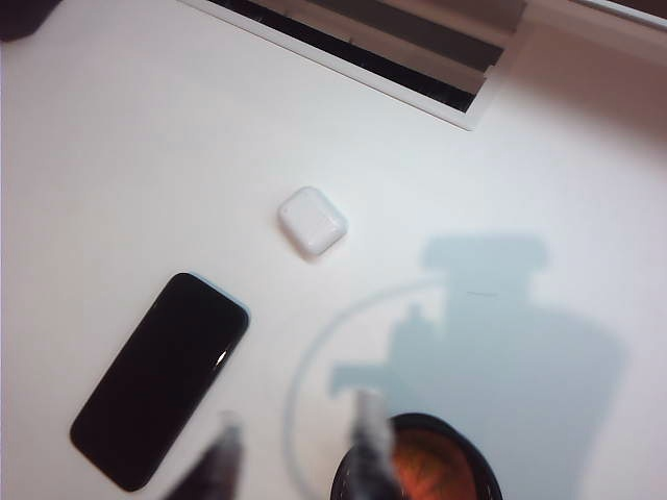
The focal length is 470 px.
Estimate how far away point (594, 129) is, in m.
0.394
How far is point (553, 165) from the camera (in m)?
0.392
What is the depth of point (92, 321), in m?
0.422
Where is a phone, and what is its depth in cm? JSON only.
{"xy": [136, 414], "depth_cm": 38.0}
